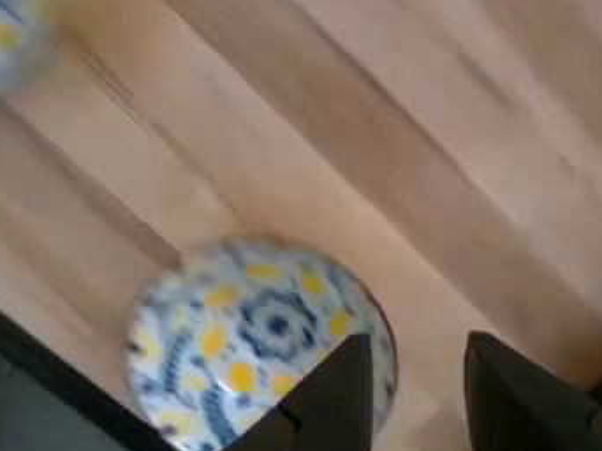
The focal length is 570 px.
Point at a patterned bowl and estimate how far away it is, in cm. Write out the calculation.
Pixel: (243, 317)
Edge pixels: (129, 365), (384, 320)
Apparent size = sqrt((384 - 129)**2 + (365 - 320)**2) = 259 px
Physical size ~ 12.7 cm
Distance from the camera = focal length * physical size / apparent size = 570 * 12.7 / 259 = 27.9 cm
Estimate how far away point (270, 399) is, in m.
0.262
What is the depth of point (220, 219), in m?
0.289
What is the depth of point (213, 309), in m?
0.267
